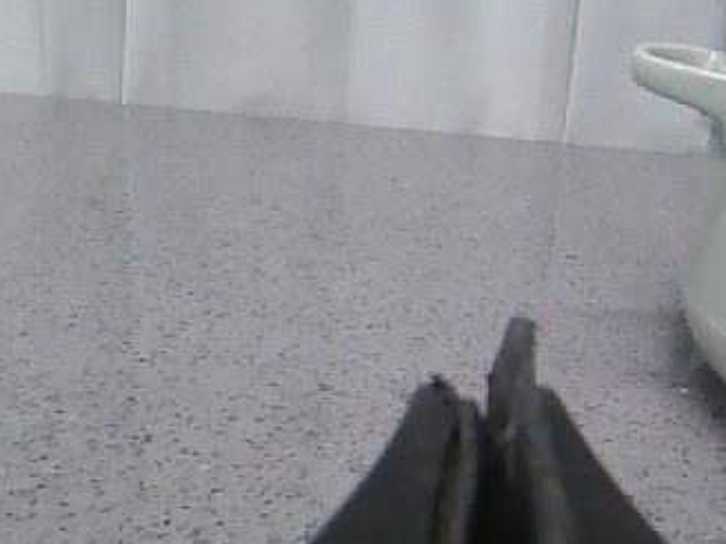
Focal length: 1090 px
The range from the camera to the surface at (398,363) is 40.9 centimeters.
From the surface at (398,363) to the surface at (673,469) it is 11.3 centimeters.
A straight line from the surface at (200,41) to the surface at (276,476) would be 50.2 centimeters long.
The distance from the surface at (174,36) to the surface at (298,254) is 31.2 centimeters.
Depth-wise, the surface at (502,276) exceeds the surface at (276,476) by 17.2 centimeters.
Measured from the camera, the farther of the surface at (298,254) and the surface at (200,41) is the surface at (200,41).
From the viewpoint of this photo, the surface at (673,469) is 34.0 centimeters away.
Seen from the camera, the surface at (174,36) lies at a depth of 77.1 centimeters.
